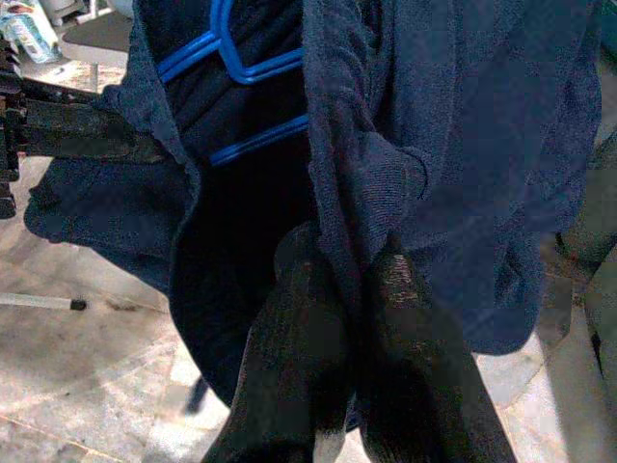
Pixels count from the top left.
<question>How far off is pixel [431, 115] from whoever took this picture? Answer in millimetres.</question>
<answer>The camera is separated from pixel [431, 115] by 108 mm.</answer>
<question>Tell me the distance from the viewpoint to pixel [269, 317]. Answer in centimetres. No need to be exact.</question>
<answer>The distance between the lens and pixel [269, 317] is 6 cm.</answer>
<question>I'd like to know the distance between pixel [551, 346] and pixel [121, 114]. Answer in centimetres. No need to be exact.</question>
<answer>Going straight from pixel [551, 346] to pixel [121, 114] covers 103 cm.</answer>
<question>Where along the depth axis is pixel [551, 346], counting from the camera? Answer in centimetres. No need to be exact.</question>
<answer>From the lens, pixel [551, 346] is about 89 cm away.</answer>
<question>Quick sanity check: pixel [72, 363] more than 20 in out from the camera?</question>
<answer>Yes</answer>
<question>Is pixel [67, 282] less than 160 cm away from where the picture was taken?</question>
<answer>Yes</answer>
